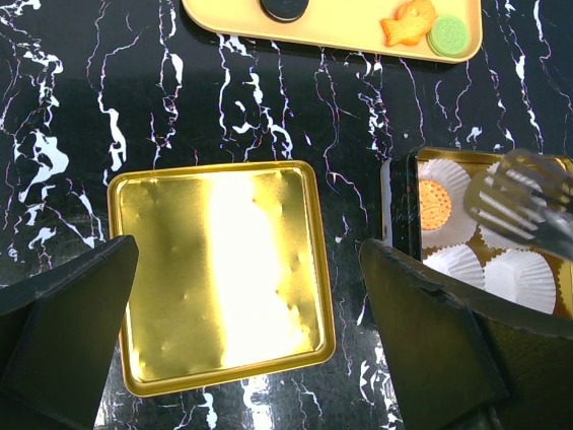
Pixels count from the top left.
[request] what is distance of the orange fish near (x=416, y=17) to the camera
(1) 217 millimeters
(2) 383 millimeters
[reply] 2
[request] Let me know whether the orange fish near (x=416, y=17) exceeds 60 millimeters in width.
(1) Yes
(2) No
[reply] 2
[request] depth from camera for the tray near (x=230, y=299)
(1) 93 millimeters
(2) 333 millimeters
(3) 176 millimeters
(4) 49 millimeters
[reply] 2
